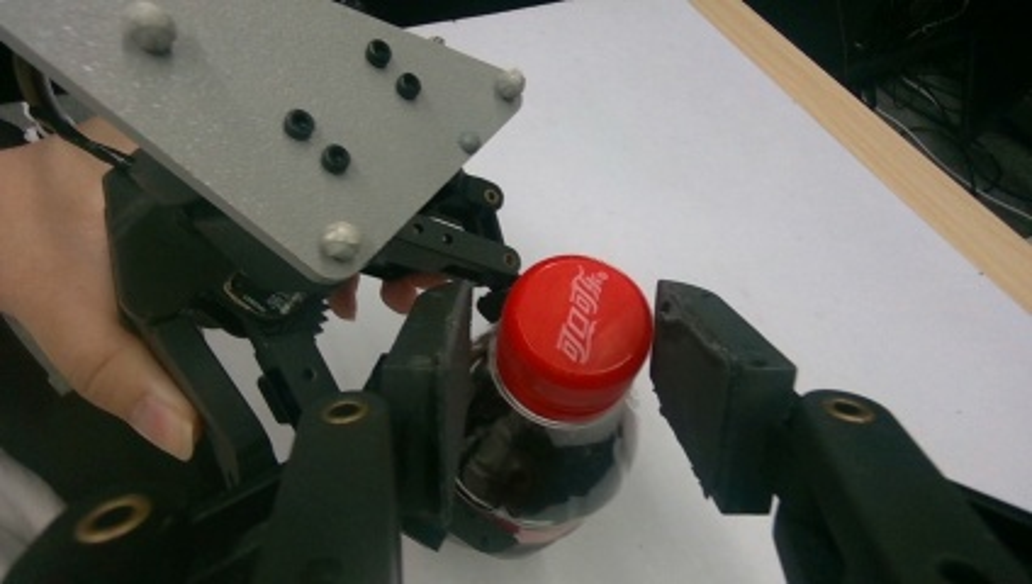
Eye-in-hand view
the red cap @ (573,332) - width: 3 cm
